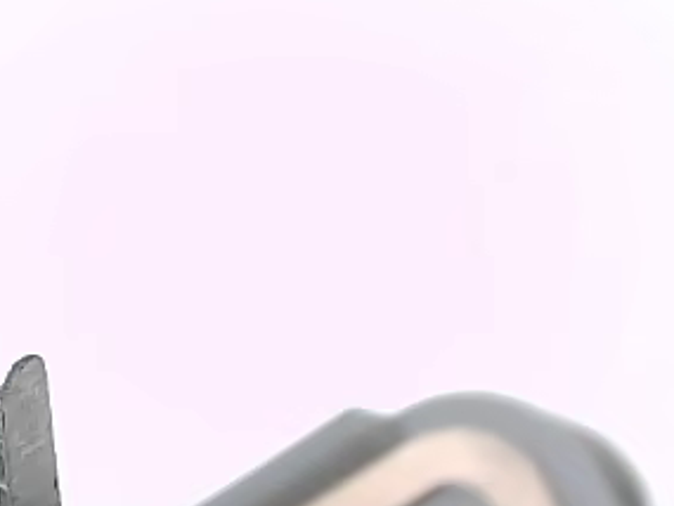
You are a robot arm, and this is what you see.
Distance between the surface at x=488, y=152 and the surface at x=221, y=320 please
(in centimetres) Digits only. 8.1
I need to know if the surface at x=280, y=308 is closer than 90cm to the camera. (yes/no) yes
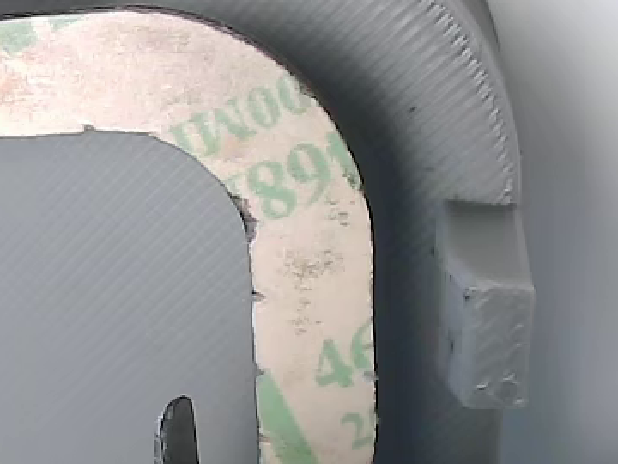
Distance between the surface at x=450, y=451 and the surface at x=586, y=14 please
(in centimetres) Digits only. 6.7
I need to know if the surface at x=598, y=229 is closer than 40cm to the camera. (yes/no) yes
